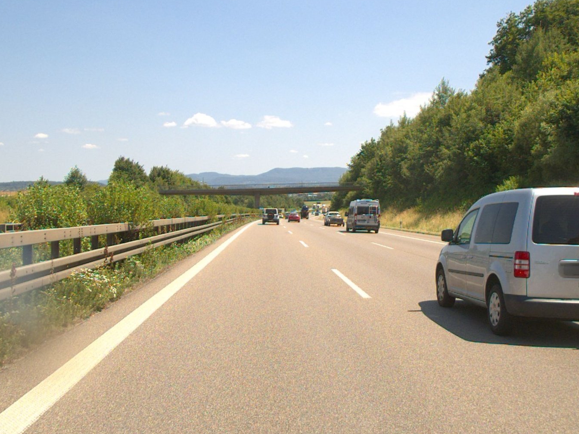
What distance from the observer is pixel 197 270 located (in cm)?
1717

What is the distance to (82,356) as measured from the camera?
23.2ft

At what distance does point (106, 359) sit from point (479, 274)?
539cm

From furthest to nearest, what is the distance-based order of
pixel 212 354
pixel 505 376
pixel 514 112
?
pixel 514 112
pixel 212 354
pixel 505 376

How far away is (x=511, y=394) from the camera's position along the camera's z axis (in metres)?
5.96

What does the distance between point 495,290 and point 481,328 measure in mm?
539

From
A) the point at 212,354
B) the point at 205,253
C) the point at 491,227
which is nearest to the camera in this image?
the point at 212,354

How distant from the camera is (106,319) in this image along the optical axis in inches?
370

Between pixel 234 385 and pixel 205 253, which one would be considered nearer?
pixel 234 385

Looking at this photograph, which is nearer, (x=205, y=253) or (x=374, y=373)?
(x=374, y=373)

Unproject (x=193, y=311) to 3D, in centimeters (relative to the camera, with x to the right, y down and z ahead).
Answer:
(-142, 133, 1024)

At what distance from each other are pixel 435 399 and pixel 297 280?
946 centimetres

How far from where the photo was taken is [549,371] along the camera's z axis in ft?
22.3

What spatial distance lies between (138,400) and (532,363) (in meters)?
4.00

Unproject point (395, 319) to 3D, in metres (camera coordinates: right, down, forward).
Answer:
(1.50, 1.38, 9.91)

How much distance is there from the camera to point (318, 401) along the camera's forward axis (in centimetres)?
561

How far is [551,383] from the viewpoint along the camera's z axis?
6.33 meters

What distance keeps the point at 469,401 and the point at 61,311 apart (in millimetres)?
5319

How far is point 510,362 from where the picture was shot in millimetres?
7184

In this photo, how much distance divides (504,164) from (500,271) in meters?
56.2

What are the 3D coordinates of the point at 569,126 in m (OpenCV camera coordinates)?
(19.06, -5.88, 47.59)

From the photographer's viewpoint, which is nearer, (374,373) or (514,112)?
(374,373)

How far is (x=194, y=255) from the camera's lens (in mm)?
22779
